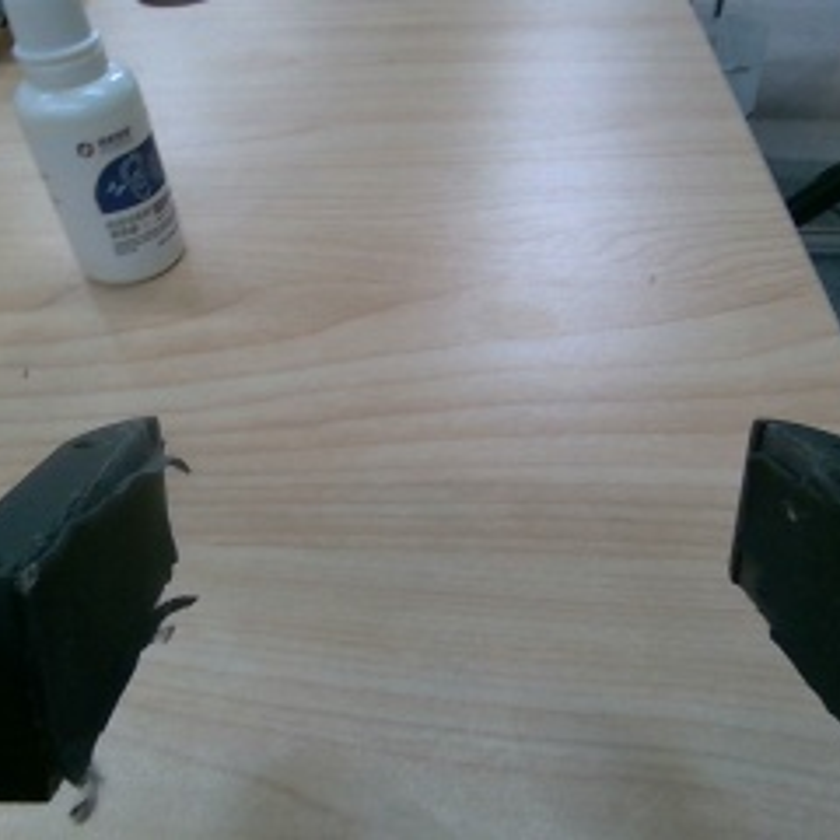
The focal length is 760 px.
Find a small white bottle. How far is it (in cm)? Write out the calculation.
Location: (78, 103)
Edges: (32, 153), (146, 119)
Span in the image = sqrt((146 - 32)^2 + (153 - 119)^2) = 119 px
Real span: about 2.9 cm
Depth = focal length * real span / span in the image = 760 * 2.9 / 119 = 18.5 cm
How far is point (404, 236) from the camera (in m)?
0.218
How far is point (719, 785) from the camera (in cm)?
11.1
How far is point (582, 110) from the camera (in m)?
0.267
